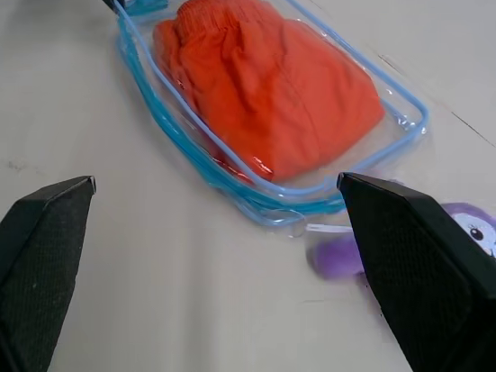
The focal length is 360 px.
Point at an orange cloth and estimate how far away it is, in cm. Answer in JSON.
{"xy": [285, 99], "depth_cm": 27.4}
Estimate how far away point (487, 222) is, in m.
0.224
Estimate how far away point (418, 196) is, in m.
0.074
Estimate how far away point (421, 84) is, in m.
0.360
